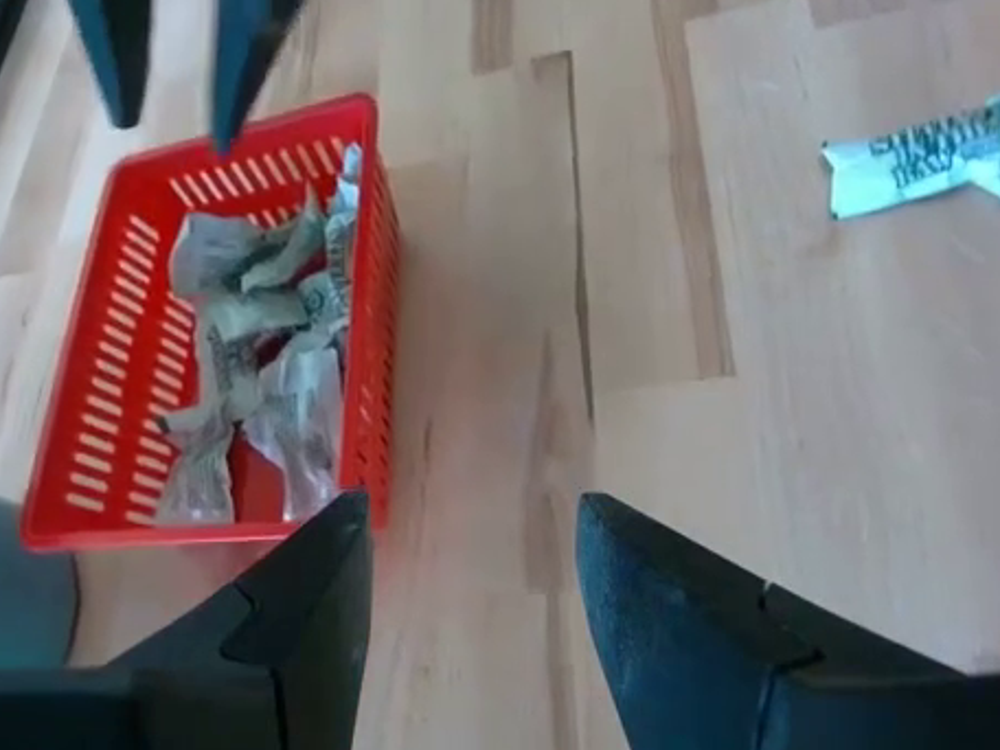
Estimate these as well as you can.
Seen from the camera, the red basket at x=126, y=378 lies at a depth of 0.26 m.
To center on the red basket at x=126, y=378, the arm must translate left.
